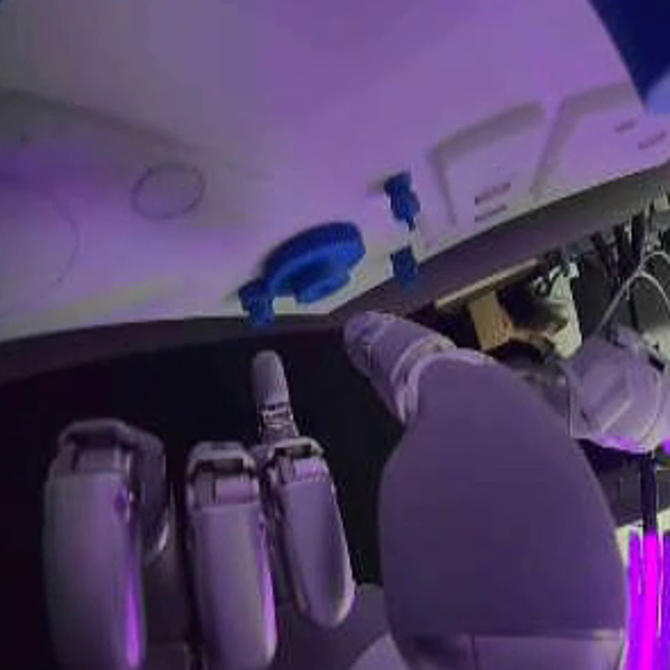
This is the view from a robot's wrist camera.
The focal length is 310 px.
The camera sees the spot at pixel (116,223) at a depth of 98 millimetres.
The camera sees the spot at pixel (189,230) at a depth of 127 millimetres.
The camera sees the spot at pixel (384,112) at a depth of 100 millimetres.
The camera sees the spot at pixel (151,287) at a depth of 149 millimetres.
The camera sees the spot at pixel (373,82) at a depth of 86 millimetres.
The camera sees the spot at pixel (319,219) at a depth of 163 millimetres.
